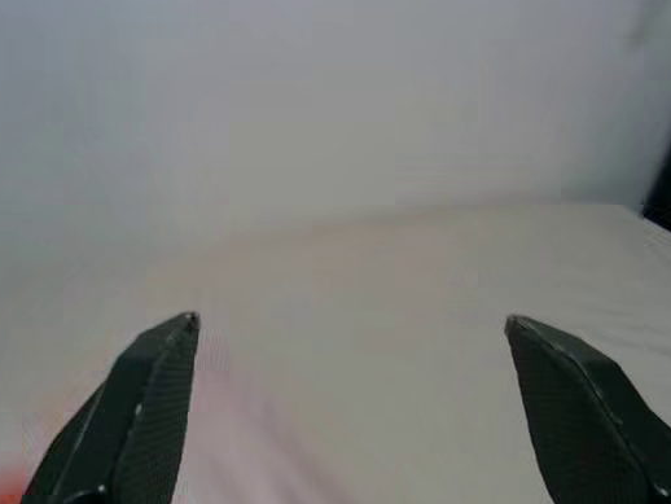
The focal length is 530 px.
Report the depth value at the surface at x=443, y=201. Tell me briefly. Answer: The z-distance from the camera to the surface at x=443, y=201 is 94.8 centimeters.
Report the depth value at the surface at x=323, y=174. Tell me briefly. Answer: The z-distance from the camera to the surface at x=323, y=174 is 86.1 centimeters.
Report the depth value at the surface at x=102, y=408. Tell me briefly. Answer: The z-distance from the camera to the surface at x=102, y=408 is 7.4 centimeters.
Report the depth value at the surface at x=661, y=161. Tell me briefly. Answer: The z-distance from the camera to the surface at x=661, y=161 is 103.1 centimeters.
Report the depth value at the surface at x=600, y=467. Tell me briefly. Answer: The z-distance from the camera to the surface at x=600, y=467 is 7.7 centimeters.
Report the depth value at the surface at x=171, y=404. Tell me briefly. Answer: The z-distance from the camera to the surface at x=171, y=404 is 8.9 centimeters.
